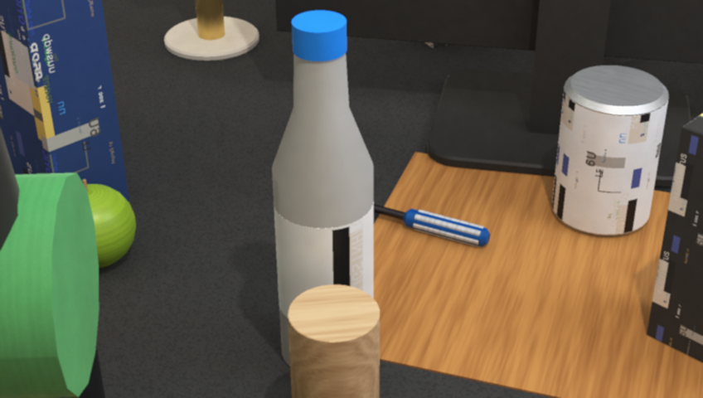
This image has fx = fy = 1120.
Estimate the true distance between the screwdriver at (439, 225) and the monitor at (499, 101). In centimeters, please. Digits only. 21.2
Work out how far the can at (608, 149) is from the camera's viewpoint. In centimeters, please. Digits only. 79.8
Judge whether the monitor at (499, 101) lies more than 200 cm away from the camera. No
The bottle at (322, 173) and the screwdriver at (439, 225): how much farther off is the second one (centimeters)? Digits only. 20.1
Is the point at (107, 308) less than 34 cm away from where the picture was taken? No
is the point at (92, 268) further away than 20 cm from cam Yes
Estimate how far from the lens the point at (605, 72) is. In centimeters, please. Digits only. 82.9
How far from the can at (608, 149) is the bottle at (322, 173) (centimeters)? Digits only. 25.9
